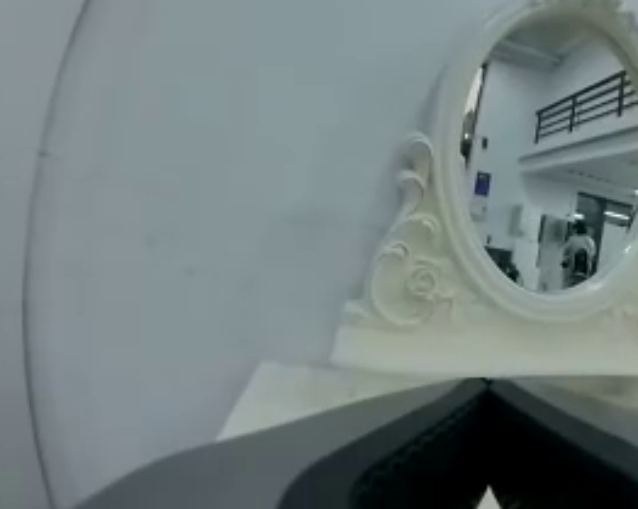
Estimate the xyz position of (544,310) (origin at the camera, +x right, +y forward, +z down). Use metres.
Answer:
(0.385, 0.570, 0.113)

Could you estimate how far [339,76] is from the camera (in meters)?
0.601

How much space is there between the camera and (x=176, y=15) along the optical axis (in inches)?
24.65

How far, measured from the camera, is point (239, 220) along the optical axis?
65.3 cm

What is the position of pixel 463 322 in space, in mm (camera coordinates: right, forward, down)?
(234, 590, 121)

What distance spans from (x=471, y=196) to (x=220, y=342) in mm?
502

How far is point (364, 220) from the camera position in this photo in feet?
2.054

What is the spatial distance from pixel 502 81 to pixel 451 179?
22.2cm

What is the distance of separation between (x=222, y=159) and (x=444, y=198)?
373 mm

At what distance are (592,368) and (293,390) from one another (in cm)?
47.3

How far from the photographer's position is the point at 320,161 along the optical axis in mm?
623

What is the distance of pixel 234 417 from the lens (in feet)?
1.630

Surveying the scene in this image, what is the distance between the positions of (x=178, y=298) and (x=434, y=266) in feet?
1.440

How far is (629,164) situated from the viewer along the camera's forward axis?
0.553 metres

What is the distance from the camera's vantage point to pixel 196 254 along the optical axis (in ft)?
2.197

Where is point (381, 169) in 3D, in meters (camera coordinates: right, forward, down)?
(0.098, 0.611, -0.142)

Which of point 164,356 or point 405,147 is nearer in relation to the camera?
point 405,147

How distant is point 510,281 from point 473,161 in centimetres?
22.3

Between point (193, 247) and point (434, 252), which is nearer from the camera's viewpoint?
point (434, 252)

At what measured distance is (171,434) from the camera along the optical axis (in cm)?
71.5
